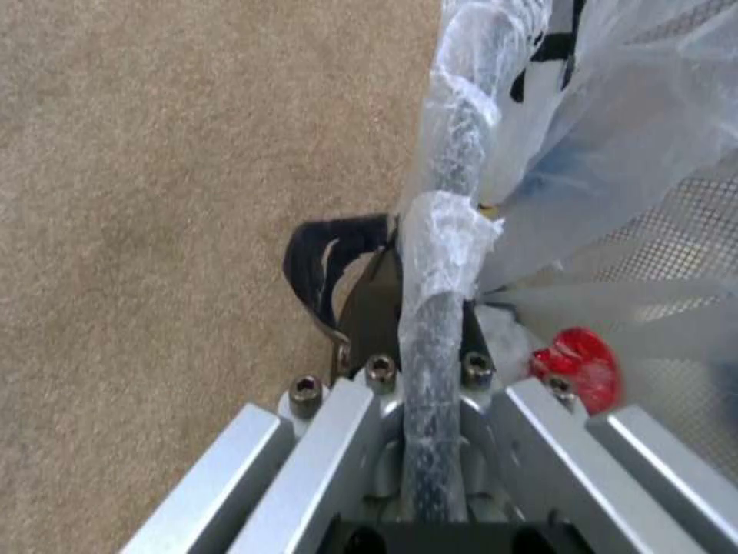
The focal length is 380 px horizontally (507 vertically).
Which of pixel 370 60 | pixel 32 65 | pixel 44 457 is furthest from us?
pixel 370 60

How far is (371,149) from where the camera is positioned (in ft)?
1.391

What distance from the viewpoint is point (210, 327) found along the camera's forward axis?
33.1cm

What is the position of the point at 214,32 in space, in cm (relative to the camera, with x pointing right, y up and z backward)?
(-16.6, 20.0, -40.1)

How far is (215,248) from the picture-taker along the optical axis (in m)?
0.351

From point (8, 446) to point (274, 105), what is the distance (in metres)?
0.313

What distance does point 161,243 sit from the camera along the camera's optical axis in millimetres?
337

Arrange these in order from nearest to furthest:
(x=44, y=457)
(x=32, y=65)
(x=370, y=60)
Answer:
(x=44, y=457), (x=32, y=65), (x=370, y=60)

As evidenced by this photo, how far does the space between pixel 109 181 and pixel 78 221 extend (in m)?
0.037

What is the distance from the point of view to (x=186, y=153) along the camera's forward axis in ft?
1.192

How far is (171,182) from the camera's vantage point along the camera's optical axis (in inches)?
13.90

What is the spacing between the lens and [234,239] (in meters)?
0.358

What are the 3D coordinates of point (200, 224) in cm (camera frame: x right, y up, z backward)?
(-15.9, 3.9, -35.2)

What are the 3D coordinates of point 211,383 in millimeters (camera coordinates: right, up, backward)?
(-135, -67, -318)

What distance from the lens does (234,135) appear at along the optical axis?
381mm

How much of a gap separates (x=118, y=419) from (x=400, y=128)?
0.354m

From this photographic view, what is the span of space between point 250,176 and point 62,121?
0.169 meters

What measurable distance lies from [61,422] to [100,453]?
0.034 metres

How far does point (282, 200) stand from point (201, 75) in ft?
0.429

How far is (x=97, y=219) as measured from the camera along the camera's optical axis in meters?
0.327

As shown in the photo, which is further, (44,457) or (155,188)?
(155,188)

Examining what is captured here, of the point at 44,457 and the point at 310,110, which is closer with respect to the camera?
the point at 44,457

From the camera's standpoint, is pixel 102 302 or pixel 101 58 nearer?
pixel 102 302
